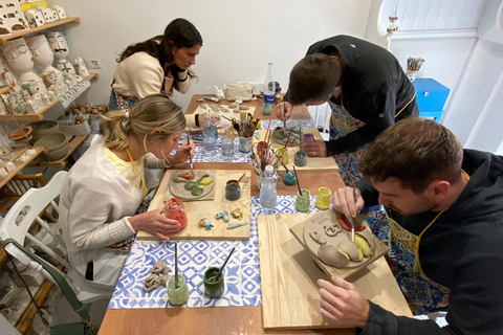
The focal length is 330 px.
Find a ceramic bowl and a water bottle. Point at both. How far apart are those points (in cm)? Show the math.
Ceramic bowl: at (52, 141), depth ≈ 193.9 cm
Water bottle: at (268, 91), depth ≈ 207.4 cm
Difference across the image ≈ 130.0 cm
Depth difference = 207.4 - 193.9 = 13.5 cm
Straight-line distance = √(difference across the image² + depth difference²) = √(130.0² + 13.5²) = 130.7 cm
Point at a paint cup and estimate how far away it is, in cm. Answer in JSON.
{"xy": [177, 291], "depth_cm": 90.8}
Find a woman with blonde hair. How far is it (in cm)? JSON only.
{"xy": [119, 186], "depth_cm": 112.8}
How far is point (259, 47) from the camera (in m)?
2.36
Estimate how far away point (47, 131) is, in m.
1.94
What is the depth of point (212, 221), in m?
1.14
